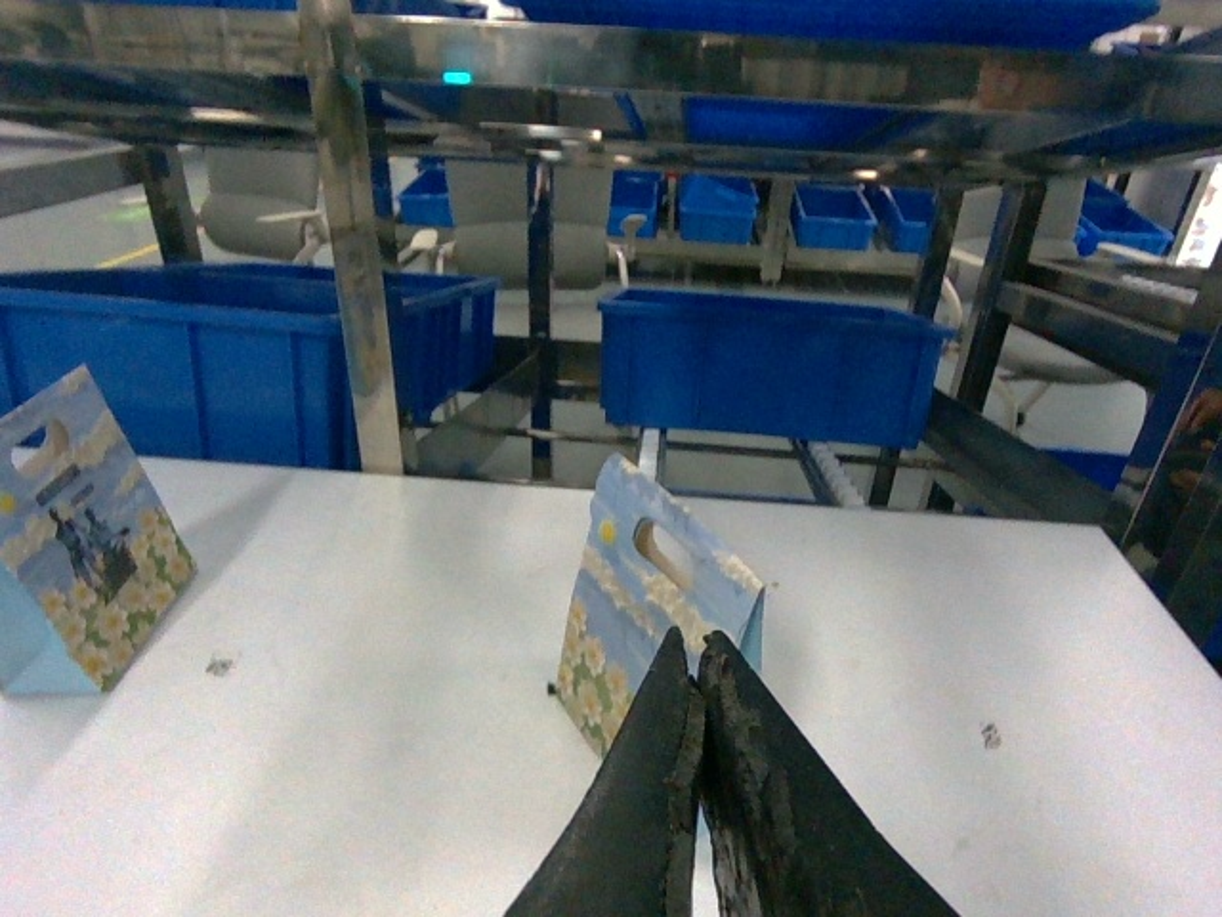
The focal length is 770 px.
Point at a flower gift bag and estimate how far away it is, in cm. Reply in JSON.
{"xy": [84, 526], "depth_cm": 44.8}
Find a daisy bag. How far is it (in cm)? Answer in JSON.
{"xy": [650, 602], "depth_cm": 37.3}
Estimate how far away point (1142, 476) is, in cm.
65.8
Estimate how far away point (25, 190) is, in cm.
104.8
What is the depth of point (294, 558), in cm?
57.3
